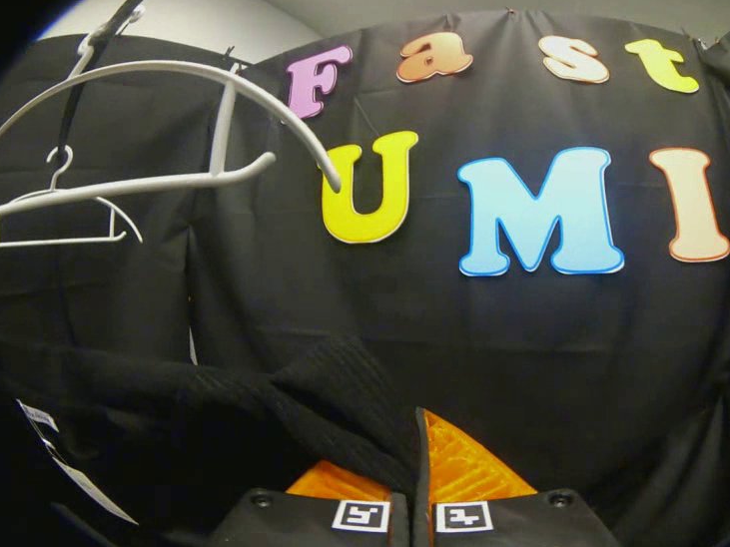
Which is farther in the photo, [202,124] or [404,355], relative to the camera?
[202,124]

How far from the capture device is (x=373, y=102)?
75.9 cm

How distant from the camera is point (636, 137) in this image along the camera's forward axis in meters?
0.43

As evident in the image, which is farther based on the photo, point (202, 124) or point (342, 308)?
point (202, 124)

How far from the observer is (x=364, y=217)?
2.471ft

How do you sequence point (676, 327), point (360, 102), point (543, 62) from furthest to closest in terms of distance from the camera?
1. point (360, 102)
2. point (543, 62)
3. point (676, 327)

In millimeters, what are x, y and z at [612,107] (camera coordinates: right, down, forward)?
(530, -435, 455)

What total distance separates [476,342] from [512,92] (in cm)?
65.9

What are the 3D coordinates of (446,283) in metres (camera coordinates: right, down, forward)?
(0.167, 0.024, 0.639)

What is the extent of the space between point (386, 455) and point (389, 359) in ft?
2.00

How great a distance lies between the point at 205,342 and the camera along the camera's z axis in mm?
1039

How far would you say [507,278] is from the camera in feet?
1.89

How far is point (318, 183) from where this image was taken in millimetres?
833

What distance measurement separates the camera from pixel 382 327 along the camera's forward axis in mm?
700

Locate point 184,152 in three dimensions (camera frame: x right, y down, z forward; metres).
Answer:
(-0.665, -0.482, 0.932)

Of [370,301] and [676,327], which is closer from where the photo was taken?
[676,327]

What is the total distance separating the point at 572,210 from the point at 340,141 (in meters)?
0.62

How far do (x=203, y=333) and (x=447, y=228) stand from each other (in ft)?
3.08

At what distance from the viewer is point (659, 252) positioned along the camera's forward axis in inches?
16.13

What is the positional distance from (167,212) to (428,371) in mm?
1210

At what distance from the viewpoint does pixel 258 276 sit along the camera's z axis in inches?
35.85

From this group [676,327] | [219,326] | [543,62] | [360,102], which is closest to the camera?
[676,327]

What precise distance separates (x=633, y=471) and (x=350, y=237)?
983mm
